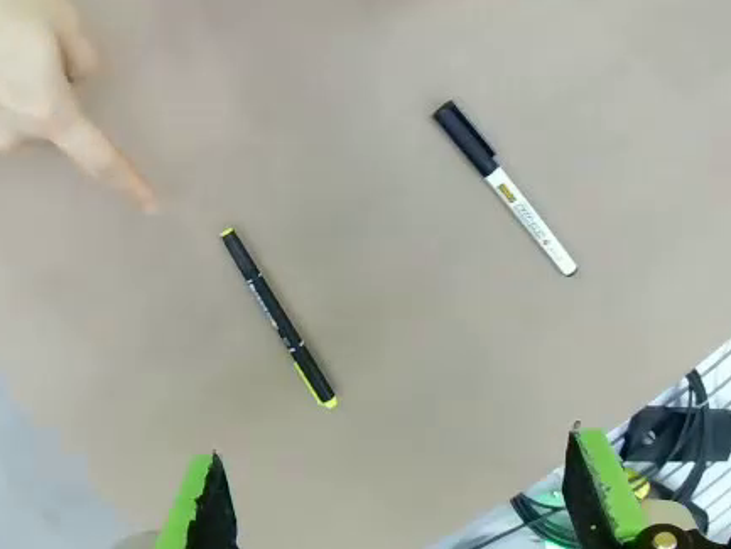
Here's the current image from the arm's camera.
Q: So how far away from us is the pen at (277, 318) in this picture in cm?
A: Approx. 38.1 cm
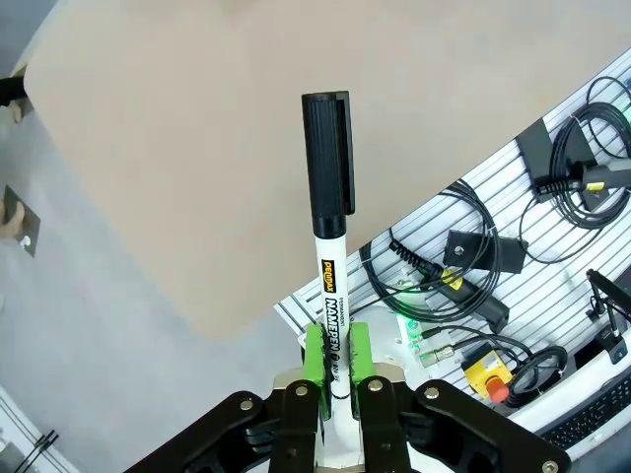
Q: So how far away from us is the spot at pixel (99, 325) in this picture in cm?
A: Approx. 170.8 cm
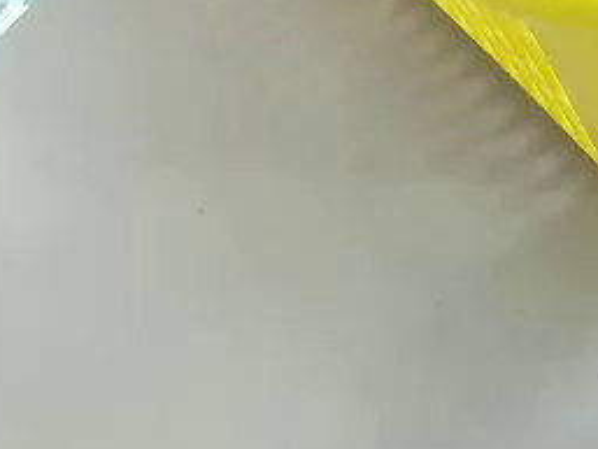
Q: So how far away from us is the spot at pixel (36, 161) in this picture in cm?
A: Approx. 33.0 cm
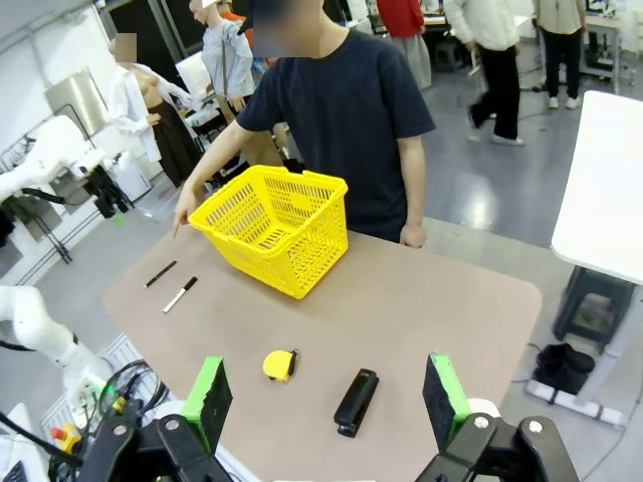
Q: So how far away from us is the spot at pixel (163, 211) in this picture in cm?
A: Approx. 339.4 cm
